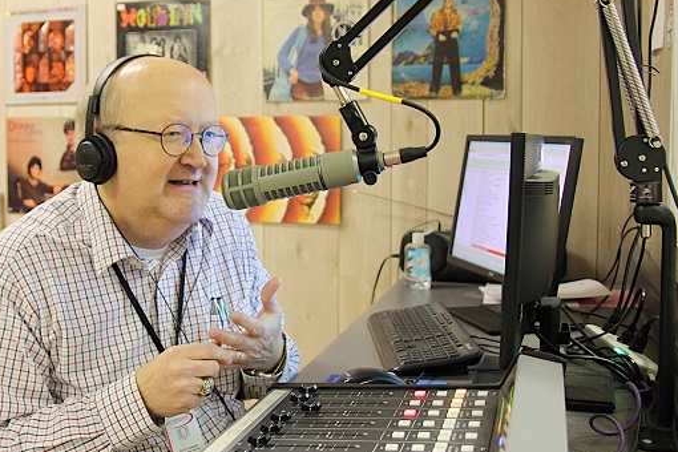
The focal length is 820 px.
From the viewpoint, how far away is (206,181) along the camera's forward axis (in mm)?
1329

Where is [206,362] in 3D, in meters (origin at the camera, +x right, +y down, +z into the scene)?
(-0.17, 0.17, 1.03)

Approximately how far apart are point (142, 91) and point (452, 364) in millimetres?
653

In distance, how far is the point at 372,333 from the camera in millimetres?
1644

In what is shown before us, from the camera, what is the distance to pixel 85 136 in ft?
4.15

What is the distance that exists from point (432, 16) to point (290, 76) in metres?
0.46

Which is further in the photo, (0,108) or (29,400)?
(0,108)

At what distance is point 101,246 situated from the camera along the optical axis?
125 cm

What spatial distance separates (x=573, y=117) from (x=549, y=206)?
1198 mm

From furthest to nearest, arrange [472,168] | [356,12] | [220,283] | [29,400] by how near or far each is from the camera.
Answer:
[356,12]
[472,168]
[220,283]
[29,400]

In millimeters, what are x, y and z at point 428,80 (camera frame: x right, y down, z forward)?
(257, -422, 2392)

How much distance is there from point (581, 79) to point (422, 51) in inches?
17.5

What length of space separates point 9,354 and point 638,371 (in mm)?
927

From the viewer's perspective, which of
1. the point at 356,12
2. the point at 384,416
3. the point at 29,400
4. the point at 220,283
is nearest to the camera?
the point at 384,416

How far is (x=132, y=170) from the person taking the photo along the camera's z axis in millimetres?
1256

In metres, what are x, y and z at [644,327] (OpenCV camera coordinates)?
(0.51, 0.17, 1.44)

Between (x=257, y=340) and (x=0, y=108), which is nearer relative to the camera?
(x=257, y=340)

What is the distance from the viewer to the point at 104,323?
1.25 metres

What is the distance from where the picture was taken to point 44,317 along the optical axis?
3.88 ft

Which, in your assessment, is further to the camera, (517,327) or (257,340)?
(257,340)

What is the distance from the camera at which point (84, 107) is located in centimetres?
128

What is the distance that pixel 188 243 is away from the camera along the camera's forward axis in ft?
4.59

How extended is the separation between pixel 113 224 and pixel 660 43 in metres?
1.24
